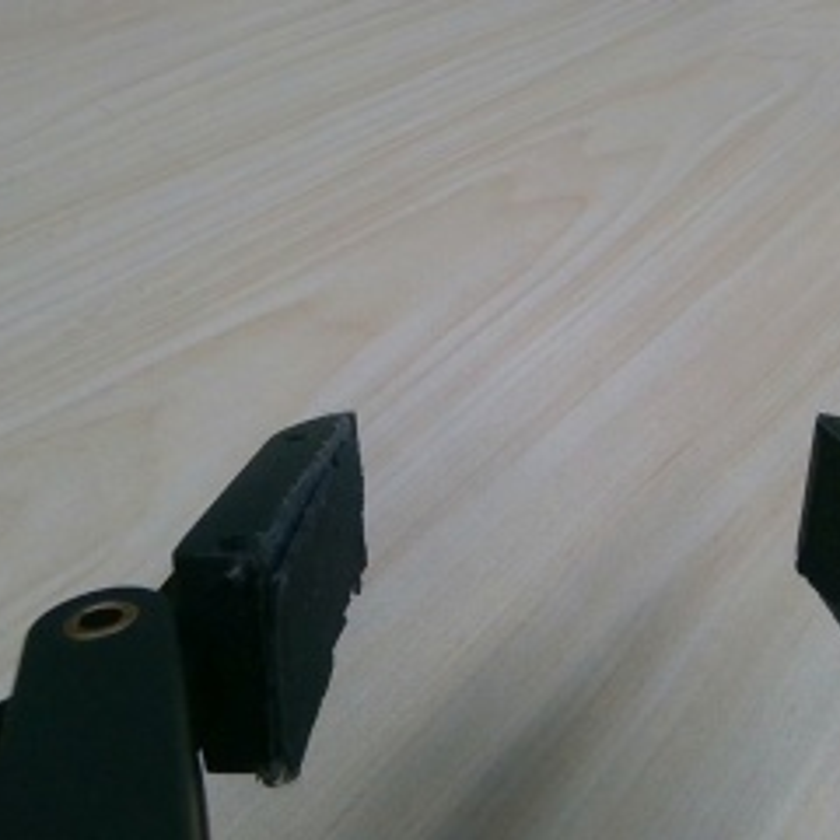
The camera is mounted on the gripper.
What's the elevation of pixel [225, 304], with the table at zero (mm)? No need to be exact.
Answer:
0 millimetres
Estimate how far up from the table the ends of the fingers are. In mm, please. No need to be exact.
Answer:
48 millimetres
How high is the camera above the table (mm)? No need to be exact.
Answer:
143 millimetres
